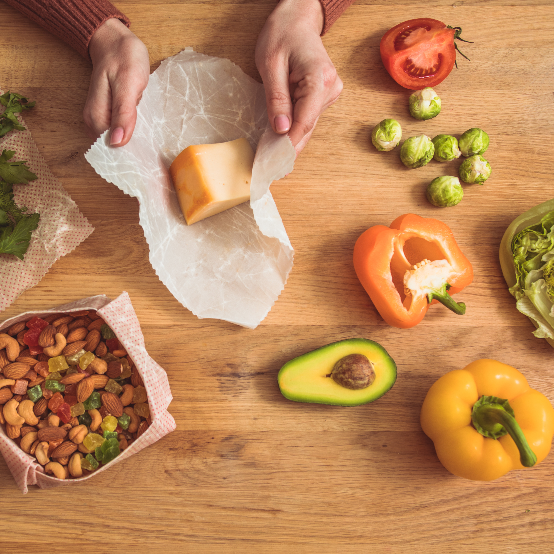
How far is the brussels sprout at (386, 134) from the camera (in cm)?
103.6
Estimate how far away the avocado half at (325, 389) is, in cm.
100.3
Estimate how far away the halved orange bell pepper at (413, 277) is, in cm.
100.6
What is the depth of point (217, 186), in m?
0.99
